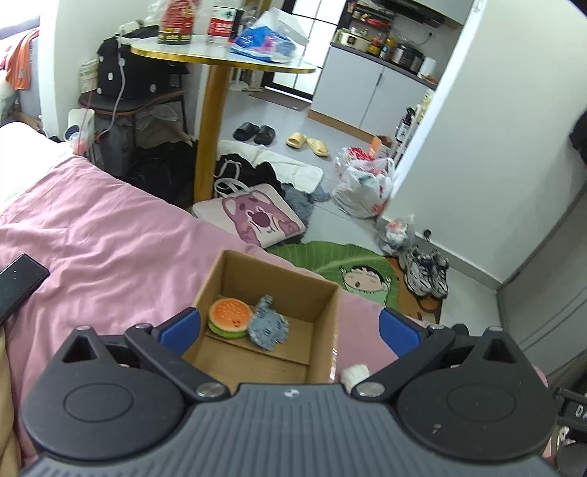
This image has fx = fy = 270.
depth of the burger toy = 30.5 cm.
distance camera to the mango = Not visible.
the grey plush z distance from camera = 32.2 cm.
